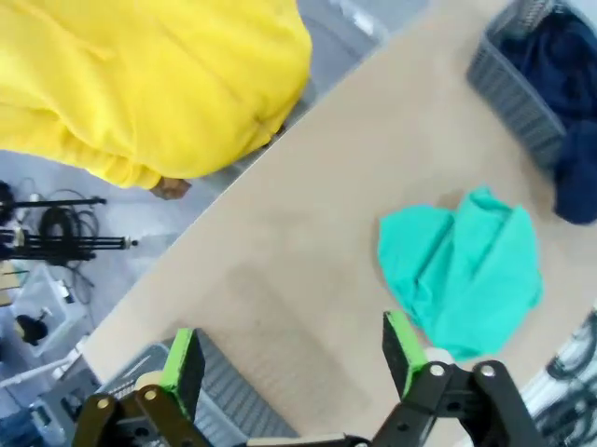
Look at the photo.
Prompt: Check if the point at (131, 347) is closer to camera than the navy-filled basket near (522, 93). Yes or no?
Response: No.

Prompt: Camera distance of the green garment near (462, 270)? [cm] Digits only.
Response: 36.3

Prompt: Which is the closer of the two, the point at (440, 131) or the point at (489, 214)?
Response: point at (489, 214)

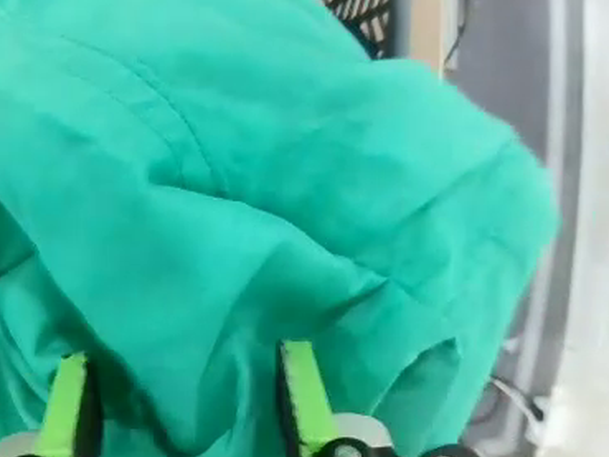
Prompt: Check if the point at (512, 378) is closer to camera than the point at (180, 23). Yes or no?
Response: No.

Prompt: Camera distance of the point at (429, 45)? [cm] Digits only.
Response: 41.2

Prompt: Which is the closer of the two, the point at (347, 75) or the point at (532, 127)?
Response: point at (347, 75)

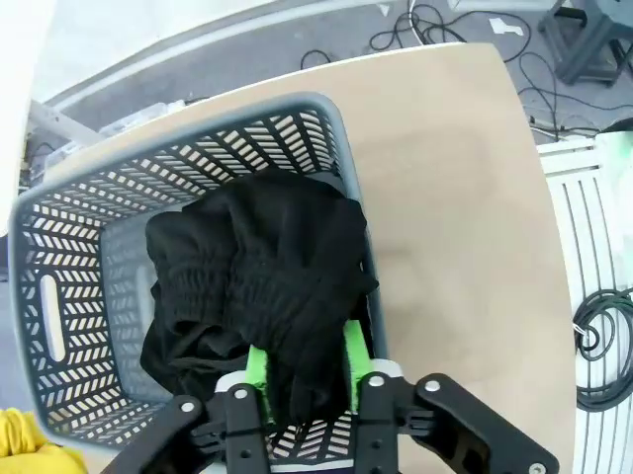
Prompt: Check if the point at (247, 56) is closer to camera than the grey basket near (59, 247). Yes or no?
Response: No.

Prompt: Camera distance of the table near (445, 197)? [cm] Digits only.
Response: 30.0

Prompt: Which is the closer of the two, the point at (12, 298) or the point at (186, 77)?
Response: point at (12, 298)

